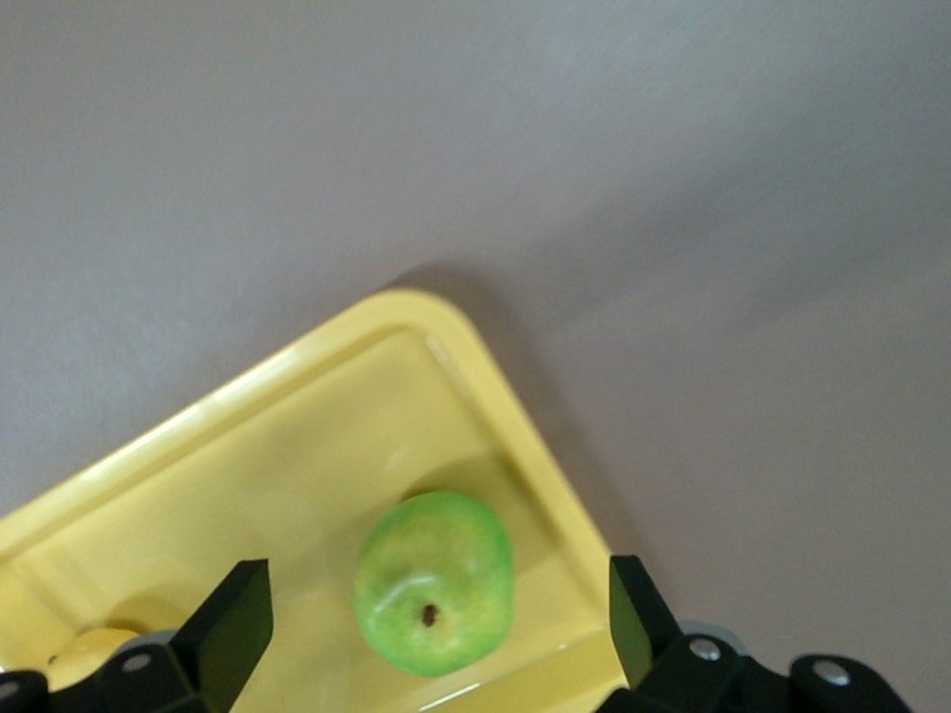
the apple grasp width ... 73 mm
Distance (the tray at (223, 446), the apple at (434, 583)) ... 136 mm
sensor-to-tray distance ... 303 mm
